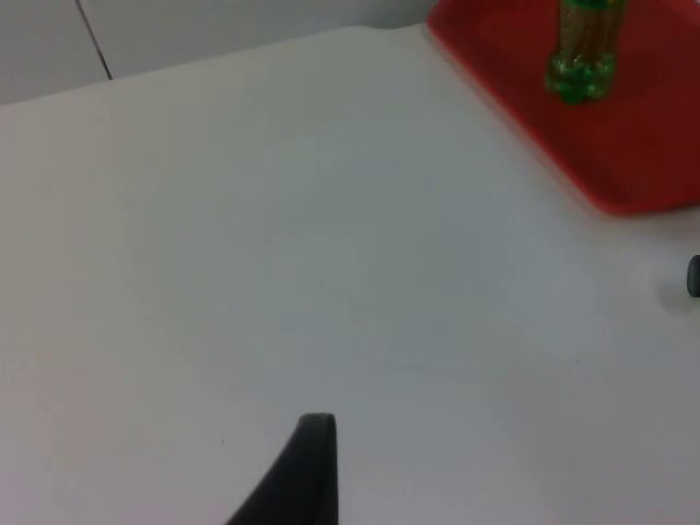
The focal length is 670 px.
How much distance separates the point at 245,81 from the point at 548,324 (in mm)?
413

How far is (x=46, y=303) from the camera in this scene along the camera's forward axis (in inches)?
20.69

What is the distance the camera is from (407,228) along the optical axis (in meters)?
0.55

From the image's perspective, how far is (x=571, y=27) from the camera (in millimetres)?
576

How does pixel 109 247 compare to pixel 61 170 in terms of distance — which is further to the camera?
pixel 61 170

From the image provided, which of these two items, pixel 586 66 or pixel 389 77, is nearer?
pixel 586 66

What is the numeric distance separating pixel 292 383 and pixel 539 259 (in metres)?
0.21

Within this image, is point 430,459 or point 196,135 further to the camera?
point 196,135

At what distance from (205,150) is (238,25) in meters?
0.17

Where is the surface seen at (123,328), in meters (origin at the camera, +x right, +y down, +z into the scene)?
(-0.173, 0.040, 0.503)

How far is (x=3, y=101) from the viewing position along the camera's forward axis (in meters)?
0.70

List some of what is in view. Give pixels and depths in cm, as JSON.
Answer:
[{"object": "tray", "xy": [645, 164], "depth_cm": 56.4}]

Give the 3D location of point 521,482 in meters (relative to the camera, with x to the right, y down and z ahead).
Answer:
(0.099, 0.124, 0.402)

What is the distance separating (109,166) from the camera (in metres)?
0.63

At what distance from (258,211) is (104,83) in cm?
27.8

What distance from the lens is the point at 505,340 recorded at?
46.8cm

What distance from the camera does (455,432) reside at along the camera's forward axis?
0.43 meters

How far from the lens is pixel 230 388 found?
0.46 metres
